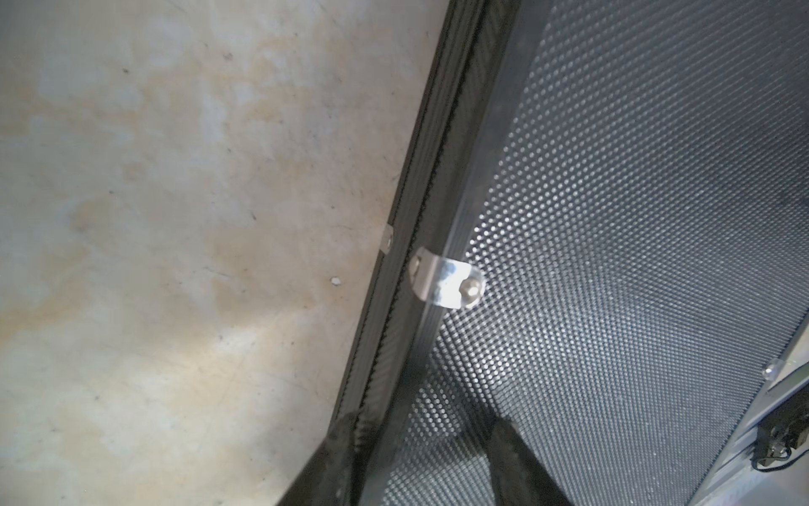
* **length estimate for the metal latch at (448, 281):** 2.0 centimeters.
